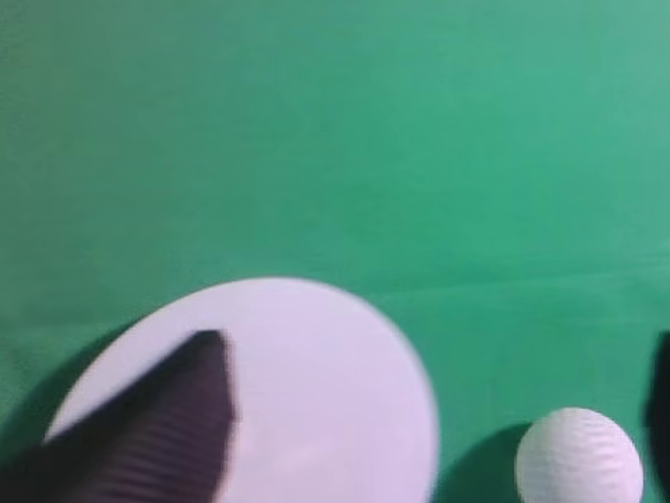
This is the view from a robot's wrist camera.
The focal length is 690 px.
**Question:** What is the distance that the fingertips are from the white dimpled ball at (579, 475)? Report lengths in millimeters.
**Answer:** 108 mm

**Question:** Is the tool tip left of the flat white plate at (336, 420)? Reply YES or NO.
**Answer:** NO

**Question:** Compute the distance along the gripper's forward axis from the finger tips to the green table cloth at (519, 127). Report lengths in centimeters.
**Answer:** 12.6 cm

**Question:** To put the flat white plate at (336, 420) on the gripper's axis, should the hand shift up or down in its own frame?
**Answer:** down

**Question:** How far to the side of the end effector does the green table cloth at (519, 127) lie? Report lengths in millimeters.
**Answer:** right by 26 mm

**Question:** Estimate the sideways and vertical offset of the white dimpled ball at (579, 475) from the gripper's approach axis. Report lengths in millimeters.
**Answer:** right by 41 mm, down by 77 mm

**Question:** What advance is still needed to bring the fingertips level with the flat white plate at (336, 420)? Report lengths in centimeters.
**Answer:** 7.4 cm

